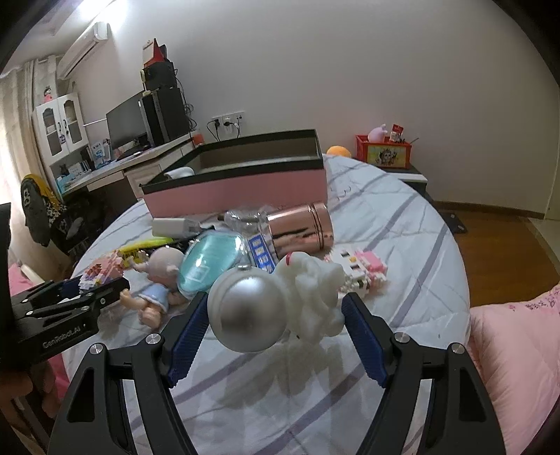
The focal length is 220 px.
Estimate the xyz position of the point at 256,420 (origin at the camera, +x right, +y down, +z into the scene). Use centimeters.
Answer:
(-1.0, 10.0, 8.8)

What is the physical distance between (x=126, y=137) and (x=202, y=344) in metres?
1.84

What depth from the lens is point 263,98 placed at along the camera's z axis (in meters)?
1.18

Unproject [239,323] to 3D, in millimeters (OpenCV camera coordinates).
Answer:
(-16, 37, 89)

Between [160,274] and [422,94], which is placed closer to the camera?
[160,274]

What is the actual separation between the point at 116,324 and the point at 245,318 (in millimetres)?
157

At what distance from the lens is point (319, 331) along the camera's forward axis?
92 mm

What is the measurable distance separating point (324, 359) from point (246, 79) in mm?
1503

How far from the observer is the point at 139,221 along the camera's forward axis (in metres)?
0.32

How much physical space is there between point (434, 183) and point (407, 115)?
572 millimetres

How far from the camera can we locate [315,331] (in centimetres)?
9.1

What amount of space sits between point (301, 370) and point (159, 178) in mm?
355

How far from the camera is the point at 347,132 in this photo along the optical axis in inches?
48.50

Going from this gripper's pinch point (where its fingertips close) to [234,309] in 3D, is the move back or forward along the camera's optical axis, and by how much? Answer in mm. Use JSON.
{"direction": "back", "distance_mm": 40}

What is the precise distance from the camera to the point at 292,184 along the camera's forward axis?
10.14 inches

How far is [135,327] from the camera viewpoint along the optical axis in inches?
5.85

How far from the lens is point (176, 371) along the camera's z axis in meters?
0.06

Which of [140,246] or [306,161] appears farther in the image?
[306,161]

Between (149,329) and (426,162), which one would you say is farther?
(426,162)

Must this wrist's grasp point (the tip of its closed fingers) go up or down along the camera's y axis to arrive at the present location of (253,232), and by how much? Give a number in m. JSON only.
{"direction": "up", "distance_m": 0.045}

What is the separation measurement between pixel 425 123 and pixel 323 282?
63.33 inches

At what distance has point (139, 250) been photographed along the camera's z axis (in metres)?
0.20

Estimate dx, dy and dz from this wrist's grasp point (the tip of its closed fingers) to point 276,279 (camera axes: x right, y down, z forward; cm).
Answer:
(-0.1, -1.8, -3.1)

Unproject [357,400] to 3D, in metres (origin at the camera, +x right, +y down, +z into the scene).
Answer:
(0.045, 0.089, 0.088)

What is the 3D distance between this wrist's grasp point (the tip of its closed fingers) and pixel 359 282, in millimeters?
57

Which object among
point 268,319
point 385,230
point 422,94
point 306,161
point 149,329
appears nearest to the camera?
point 268,319

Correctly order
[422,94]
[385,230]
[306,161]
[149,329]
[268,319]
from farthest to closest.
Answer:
[422,94], [306,161], [385,230], [149,329], [268,319]
